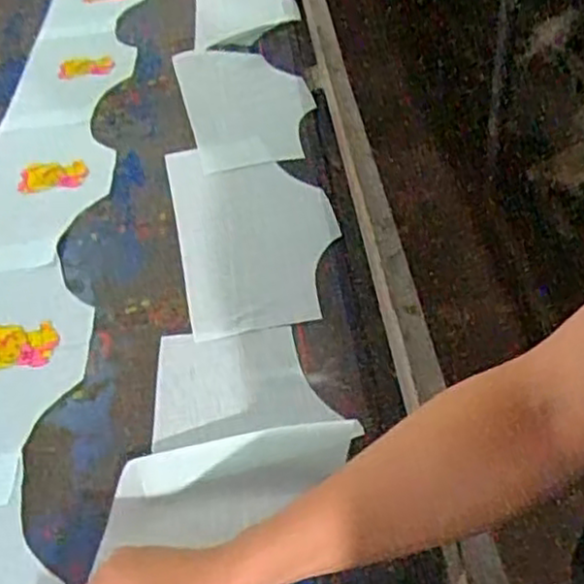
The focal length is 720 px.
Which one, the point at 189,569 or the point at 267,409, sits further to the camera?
the point at 267,409

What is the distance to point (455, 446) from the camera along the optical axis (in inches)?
17.57

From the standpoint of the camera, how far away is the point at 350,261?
0.764 metres

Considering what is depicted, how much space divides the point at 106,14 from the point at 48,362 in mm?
804

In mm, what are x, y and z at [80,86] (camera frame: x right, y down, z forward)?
(-321, -311, 1111)

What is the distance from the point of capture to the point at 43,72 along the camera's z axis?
1066mm

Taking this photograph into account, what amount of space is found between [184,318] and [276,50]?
659 mm

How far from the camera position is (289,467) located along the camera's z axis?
0.581 meters

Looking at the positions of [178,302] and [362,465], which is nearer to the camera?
[362,465]

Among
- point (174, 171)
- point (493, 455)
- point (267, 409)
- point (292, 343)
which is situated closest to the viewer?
point (493, 455)

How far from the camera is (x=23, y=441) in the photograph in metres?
0.624

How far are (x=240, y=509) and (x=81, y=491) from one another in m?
0.133

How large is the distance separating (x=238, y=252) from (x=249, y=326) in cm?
10.9

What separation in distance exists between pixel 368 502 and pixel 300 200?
472 mm

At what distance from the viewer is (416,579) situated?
19.85 inches

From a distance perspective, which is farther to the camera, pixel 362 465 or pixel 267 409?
pixel 267 409

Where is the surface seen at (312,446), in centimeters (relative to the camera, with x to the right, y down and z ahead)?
(1.7, 12.6, 58.2)

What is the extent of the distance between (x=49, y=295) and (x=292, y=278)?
25.6 cm

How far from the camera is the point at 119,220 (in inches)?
32.54

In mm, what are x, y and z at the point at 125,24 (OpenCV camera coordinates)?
(-280, -450, 1238)

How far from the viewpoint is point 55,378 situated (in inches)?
26.56

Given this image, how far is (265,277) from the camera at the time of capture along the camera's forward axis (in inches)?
30.07

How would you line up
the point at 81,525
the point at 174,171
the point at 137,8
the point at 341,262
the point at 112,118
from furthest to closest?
the point at 137,8, the point at 112,118, the point at 174,171, the point at 341,262, the point at 81,525
